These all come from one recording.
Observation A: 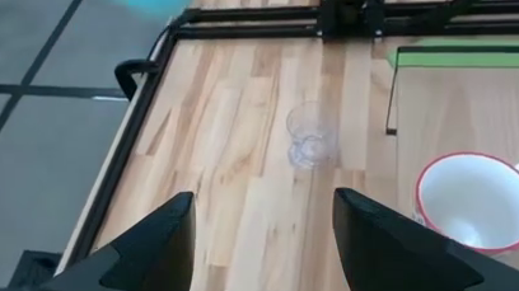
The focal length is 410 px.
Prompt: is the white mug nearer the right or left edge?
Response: right

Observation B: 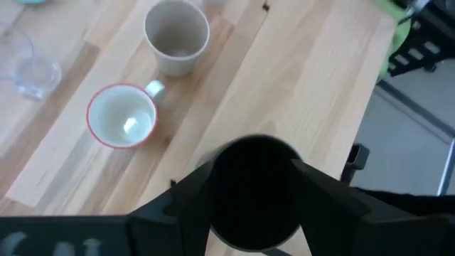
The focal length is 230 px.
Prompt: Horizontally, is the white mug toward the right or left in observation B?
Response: left

